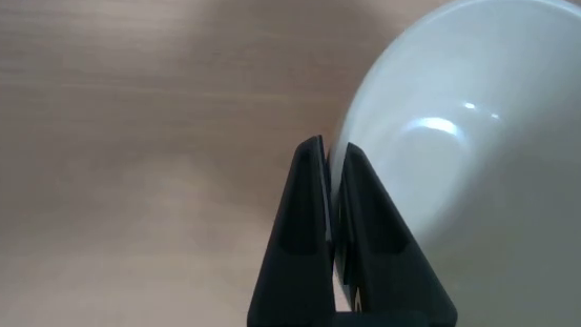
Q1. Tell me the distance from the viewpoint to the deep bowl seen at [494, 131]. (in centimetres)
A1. 17.2 cm

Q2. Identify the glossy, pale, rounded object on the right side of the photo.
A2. It looks like a white bowl.

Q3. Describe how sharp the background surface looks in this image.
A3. Blurry and out of focus

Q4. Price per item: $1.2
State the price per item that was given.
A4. $1.2

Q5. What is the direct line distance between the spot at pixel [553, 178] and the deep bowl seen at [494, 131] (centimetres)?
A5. 3.6 cm

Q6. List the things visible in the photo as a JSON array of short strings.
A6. ["white bowl", "black gripper fingers", "brown surface"]

